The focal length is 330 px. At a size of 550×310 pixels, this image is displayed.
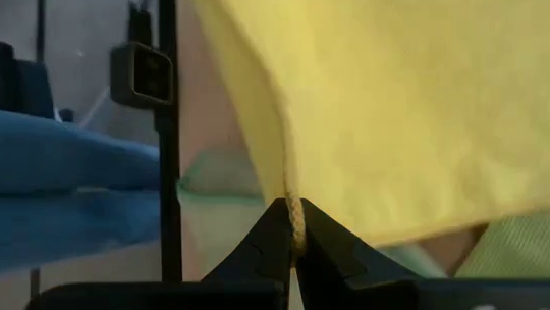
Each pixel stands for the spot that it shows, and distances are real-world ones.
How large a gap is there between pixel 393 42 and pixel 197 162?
164mm

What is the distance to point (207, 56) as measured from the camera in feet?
0.94

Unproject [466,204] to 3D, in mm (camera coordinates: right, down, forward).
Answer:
(109, 28, 191)

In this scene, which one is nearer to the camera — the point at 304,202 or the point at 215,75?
the point at 304,202

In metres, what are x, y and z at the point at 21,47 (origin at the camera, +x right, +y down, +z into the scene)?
(-1.383, -0.586, 1.731)

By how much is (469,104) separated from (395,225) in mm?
84

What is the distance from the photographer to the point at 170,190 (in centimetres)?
29.1

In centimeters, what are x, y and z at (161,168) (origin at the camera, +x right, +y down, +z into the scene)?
(-10.3, 1.2, 29.6)

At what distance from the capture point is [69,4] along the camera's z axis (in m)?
1.61

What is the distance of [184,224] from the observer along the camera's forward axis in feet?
0.92

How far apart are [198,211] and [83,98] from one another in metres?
1.57

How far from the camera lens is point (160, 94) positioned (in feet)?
0.89

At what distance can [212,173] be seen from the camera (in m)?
0.25

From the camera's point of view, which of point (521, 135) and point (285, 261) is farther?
point (521, 135)

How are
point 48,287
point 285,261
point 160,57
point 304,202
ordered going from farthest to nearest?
1. point 48,287
2. point 160,57
3. point 304,202
4. point 285,261

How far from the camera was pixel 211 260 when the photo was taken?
241mm

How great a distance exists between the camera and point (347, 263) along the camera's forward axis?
6.4cm

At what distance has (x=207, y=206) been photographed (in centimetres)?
24.2

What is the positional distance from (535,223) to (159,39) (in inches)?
12.28

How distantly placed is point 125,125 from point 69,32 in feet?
2.13

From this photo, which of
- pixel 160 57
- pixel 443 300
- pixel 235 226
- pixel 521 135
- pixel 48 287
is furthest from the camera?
pixel 48 287

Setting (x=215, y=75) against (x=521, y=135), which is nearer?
(x=521, y=135)

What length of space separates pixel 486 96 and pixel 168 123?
0.24 meters
